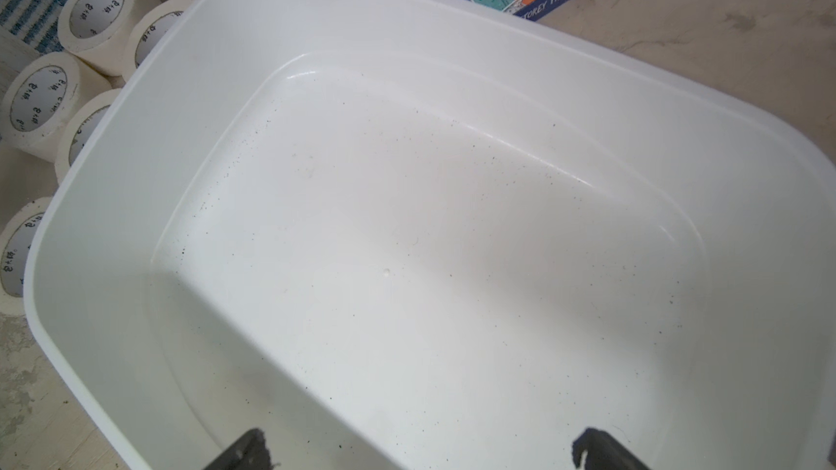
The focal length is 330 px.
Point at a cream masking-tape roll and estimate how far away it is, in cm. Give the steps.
Location: (87, 116)
Opposite edges: (54, 168), (103, 92)
Apparent span = sqrt((103 - 54)^2 + (168 - 92)^2) = 90 px
Physical span ≈ 9.0 cm
Depth = focal length * physical span / apparent span = 330 * 9.0 / 90 = 33.0 cm
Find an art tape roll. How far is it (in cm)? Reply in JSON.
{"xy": [110, 1], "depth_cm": 41.3}
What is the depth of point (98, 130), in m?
0.26
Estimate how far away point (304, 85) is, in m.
0.34
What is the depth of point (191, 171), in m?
0.32
